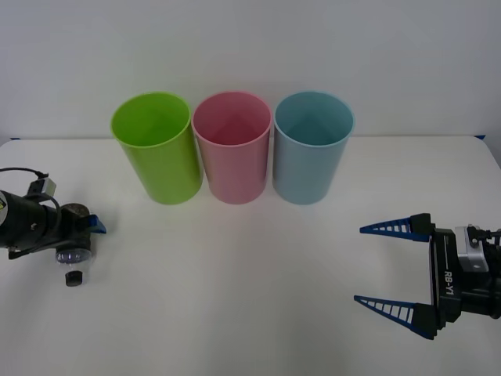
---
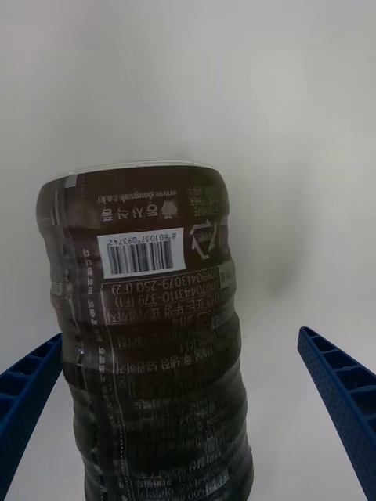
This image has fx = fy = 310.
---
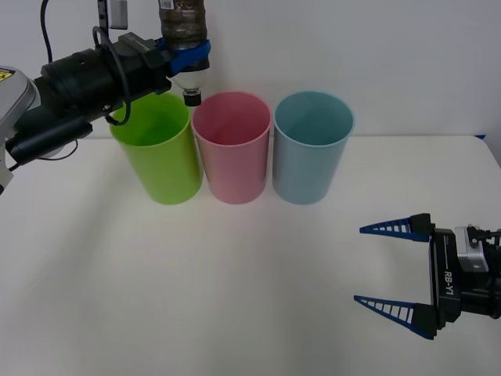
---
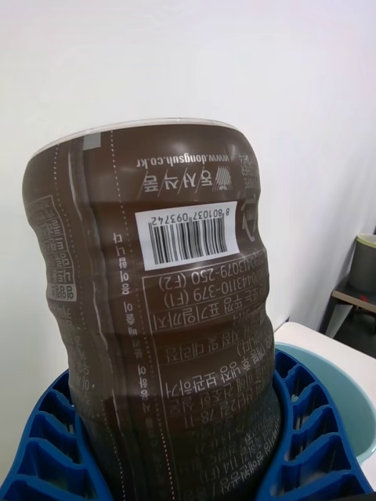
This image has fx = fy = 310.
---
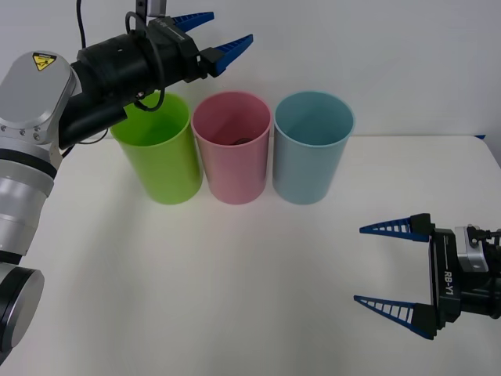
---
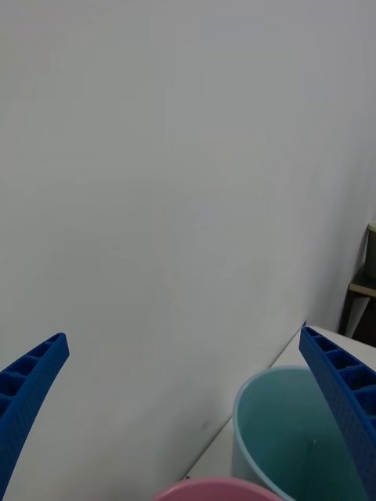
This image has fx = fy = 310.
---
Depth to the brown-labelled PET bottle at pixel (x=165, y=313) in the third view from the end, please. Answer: 6.4 centimetres
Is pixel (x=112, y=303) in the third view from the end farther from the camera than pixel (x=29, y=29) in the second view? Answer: No
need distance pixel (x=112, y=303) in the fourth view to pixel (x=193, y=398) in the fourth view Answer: 2.7 centimetres
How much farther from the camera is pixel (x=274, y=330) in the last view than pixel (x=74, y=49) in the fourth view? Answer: 43.1 centimetres
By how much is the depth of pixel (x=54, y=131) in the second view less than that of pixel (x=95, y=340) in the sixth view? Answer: 12.1 centimetres
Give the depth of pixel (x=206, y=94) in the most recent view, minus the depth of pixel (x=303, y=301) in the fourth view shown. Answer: -67.8 centimetres
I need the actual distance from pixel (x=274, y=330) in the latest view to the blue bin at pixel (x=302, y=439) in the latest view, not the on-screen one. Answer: 27.0 centimetres
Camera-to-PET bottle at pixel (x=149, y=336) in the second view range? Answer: 8.9 centimetres
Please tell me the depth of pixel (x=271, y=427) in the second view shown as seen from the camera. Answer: 17.4 centimetres
